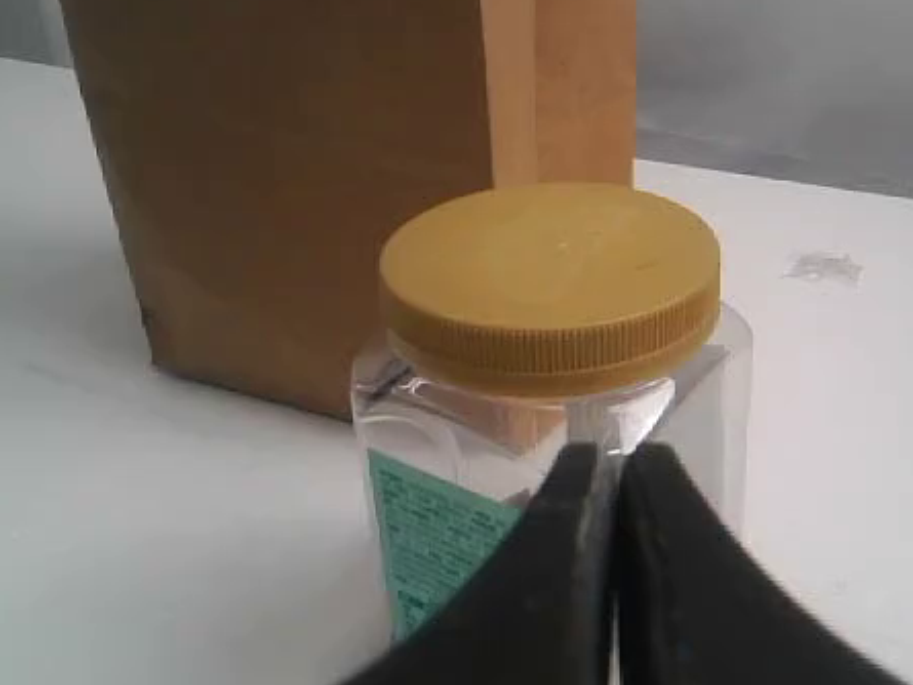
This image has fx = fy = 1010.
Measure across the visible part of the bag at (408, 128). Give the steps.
True size: about 24.9 cm
Opposite edges: (91, 128), (634, 128)
Size in pixels = 634 - 91 = 543 px
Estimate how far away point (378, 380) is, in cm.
26.7
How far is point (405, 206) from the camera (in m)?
0.40
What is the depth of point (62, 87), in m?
0.97
